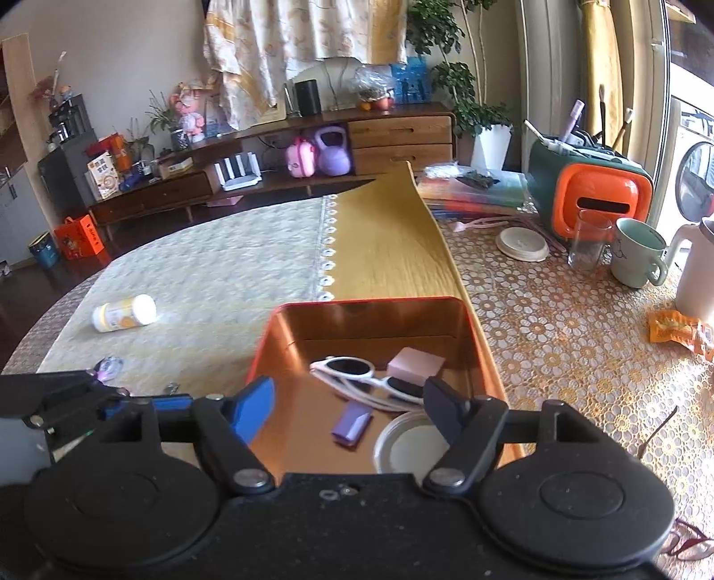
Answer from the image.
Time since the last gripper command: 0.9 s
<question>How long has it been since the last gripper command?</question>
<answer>It has been 0.9 s since the last gripper command.</answer>
<question>What is the distance between the camera and the orange-green box near [589, 196] in mm?</question>
<answer>365 mm</answer>
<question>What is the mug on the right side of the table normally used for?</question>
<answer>It is normally used for drinking hot drinks such as tea or coffee.</answer>
<question>Report the depth value at the round tin lid near [411, 446]. In mm, please.</question>
<answer>228 mm</answer>
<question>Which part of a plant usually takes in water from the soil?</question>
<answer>The roots</answer>
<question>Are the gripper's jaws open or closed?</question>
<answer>The gripper's jaws are open.</answer>
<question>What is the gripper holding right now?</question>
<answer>The gripper isn't holding anything.</answer>
